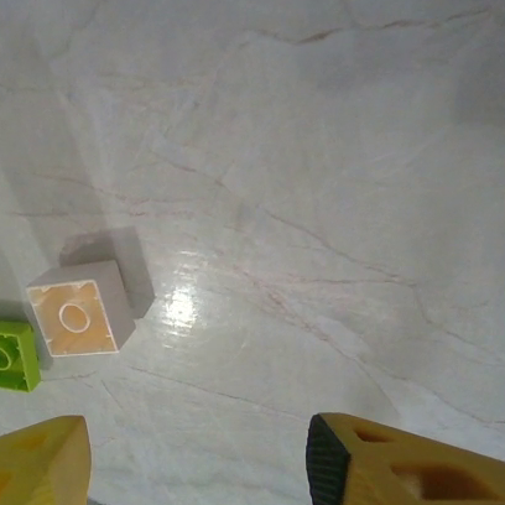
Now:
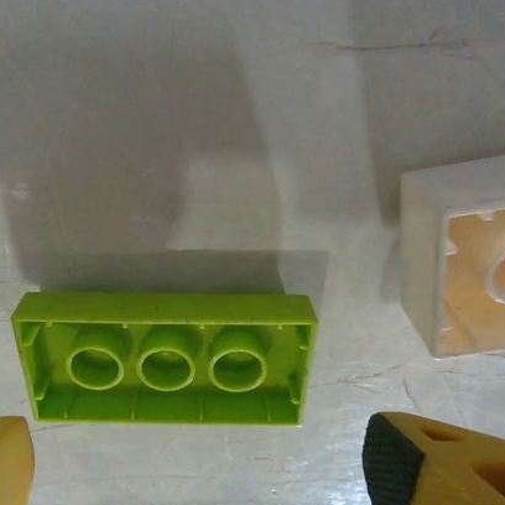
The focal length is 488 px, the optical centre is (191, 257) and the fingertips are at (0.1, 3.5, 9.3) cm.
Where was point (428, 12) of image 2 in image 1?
[48, 201]
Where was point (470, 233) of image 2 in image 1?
[42, 296]
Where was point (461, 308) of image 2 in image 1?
[53, 331]
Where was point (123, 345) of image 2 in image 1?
out of view
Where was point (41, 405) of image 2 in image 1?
out of view
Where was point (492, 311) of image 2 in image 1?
[67, 334]
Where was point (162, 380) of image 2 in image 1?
out of view
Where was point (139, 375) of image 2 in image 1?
out of view
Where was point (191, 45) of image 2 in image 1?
out of view
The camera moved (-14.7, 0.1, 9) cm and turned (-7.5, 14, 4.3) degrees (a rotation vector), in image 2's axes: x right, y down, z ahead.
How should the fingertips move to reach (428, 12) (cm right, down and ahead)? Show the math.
Same point in image 1: (48, 201)
Lens distortion: small
With the camera's turn undone = (48, 201) rotated by (7.5, -14, -4.3) degrees = (-107, 142)
Disparity in x = -107 − 428 = -535 px
Pixels from centre = -107 − 191 = -298 px
Depth = (focal length × move right − pixels from centre × move ahead) ÷ disparity = (488 × (-14.7) − (-298) × 9) ÷ (-535) = (-7173.6 − (-2682)) ÷ (-535) = -4491.6 ÷ (-535) = 8.4 cm
Right of the camera = (x − centre x) × depth ÷ focal length = (428 − 191) × 8.4 ÷ 488 = 4.1 cm
Down from the camera = (y − centre y) × depth ÷ focal length = (12 − 257) × 8.4 ÷ 488 = -4.2 cm
Offset = (right, down, depth) − fingertips = (4.1, -4.2, 8.4) − (0.1, 3.5, 9.3) = (4.0, -7.7, -0.9) cm
Between the fingers? no
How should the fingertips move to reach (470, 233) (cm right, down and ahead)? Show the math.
Same point in image 1: (42, 296)
Lens distortion: small
With the camera's turn undone = (42, 296) rotated by (7.5, -14, -4.3) degrees = (-100, 250)
Disparity in x = -100 − 470 = -570 px
Pixels from centre = -100 − 191 = -291 px
Depth = (focal length × move right − pixels from centre × move ahead) ÷ disparity = (488 × (-14.7) − (-291) × 9) ÷ (-570) = (-7173.6 − (-2619)) ÷ (-570) = -4554.6 ÷ (-570) = 8.0 cm
Right of the camera = (x − centre x) × depth ÷ focal length = (470 − 191) × 8.0 ÷ 488 = 4.6 cm
Down from the camera = (y − centre y) × depth ÷ focal length = (233 − 257) × 8.0 ÷ 488 = -0.4 cm
Offset = (right, down, depth) − fingertips = (4.6, -0.4, 8.0) − (0.1, 3.5, 9.3) = (4.5, -3.9, -1.3) cm
Between the fingers? no
